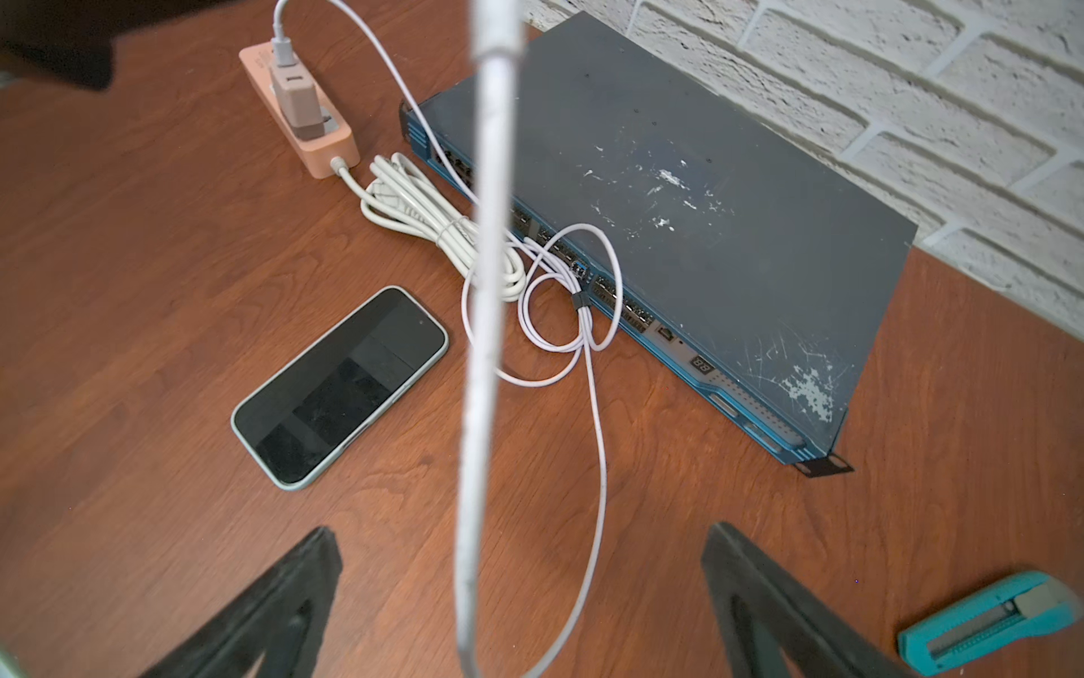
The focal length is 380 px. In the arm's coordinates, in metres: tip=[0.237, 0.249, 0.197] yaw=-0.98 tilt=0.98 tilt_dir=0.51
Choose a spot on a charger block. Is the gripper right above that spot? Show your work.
Charger block: pixel (295, 95)
Where the gripper would land: (493, 558)
Gap right in the image ≈ -0.181 m
Gap up in the image ≈ 0.308 m
Image right, in the arm's axes = (cos(yaw), sin(yaw)) = (cos(-0.98), sin(-0.98)) = (0.557, -0.830)
Image up, in the arm's axes = (-sin(yaw), cos(yaw)) = (0.830, 0.557)
Move = gap right * image right + gap up * image up = -0.181 * (0.557, -0.830) + 0.308 * (0.830, 0.557) = (0.155, 0.322) m
New position = tip + move = (0.237, 0.249) + (0.155, 0.322) = (0.392, 0.571) m
Distance to move = sqrt(0.155^2 + 0.322^2) = 0.357 m
Lined up (within 0.02 m)? 0.357 >= 0.02, so no
